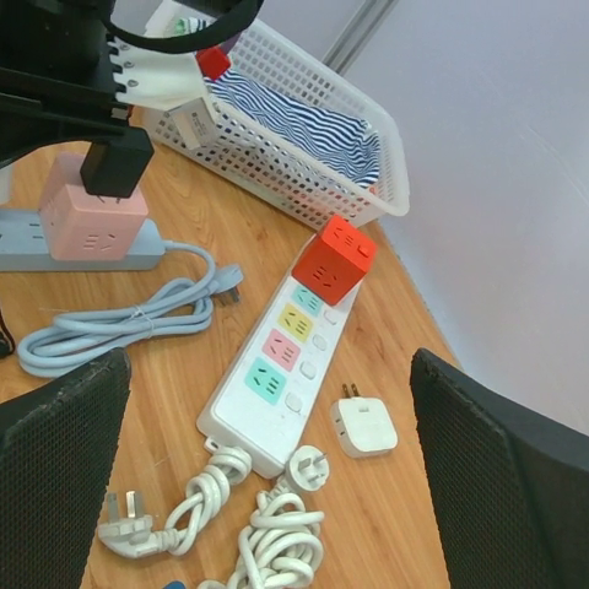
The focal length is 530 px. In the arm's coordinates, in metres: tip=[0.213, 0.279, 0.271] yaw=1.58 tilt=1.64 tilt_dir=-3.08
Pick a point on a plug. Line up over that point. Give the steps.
Plug: pixel (361, 417)
Where the gripper would land: (23, 587)
Gap right in the image ≈ 0.248 m
Gap up in the image ≈ 0.186 m
Image right, in the arm's axes = (cos(yaw), sin(yaw)) = (cos(1.58), sin(1.58)) = (-0.009, 1.000)
Image up, in the arm's axes = (-sin(yaw), cos(yaw)) = (-1.000, -0.009)
Move = gap right × image right + gap up × image up = 0.248 × (-0.009, 1.000) + 0.186 × (-1.000, -0.009) = (-0.188, 0.246) m
Goal = tip + move = (0.213, 0.279) + (-0.188, 0.246) = (0.025, 0.525) m
Length of the move = √((-0.188)² + 0.246²) = 0.310 m
Lined up before the move (within 0.02 m)? 0.310 ≥ 0.02, so no
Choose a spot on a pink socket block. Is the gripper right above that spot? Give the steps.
Pink socket block: pixel (90, 223)
Where the gripper would land: (23, 587)
Gap right in the image ≈ -0.049 m (measured in the arm's xy plane; from this camera angle, the point appears right of the landing spot)
Gap up in the image ≈ 0.216 m
Image right, in the arm's axes = (cos(yaw), sin(yaw)) = (cos(1.58), sin(1.58)) = (-0.009, 1.000)
Image up, in the arm's axes = (-sin(yaw), cos(yaw)) = (-1.000, -0.009)
Move = gap right × image right + gap up × image up = -0.049 × (-0.009, 1.000) + 0.216 × (-1.000, -0.009) = (-0.216, -0.051) m
Goal = tip + move = (0.213, 0.279) + (-0.216, -0.051) = (-0.003, 0.228) m
Length of the move = √((-0.216)² + (-0.051)²) = 0.222 m
Lined up (within 0.02 m)? 0.222 ≥ 0.02, so no
